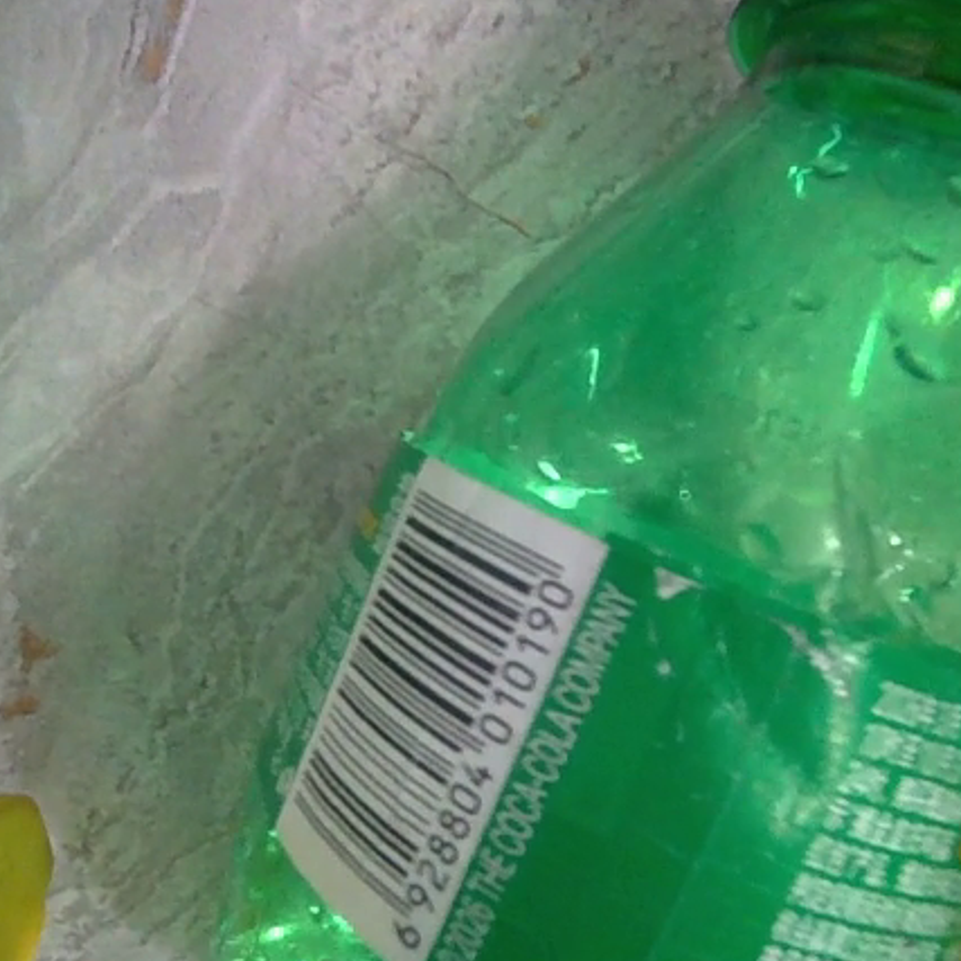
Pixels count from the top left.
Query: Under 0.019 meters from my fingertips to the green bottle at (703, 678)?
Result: No.
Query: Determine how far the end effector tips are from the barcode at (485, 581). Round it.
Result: The barcode at (485, 581) is 4 centimeters away.
